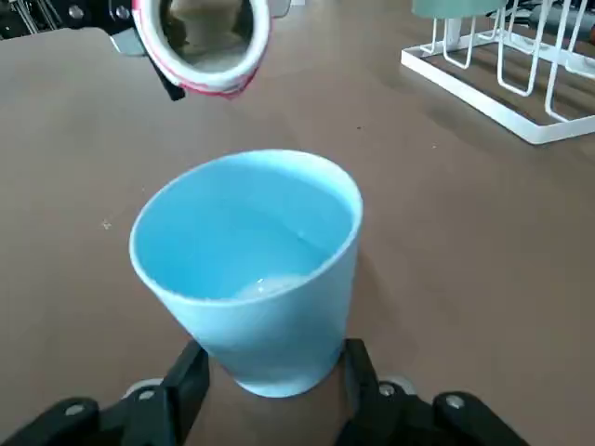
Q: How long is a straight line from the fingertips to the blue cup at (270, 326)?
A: around 2.3in
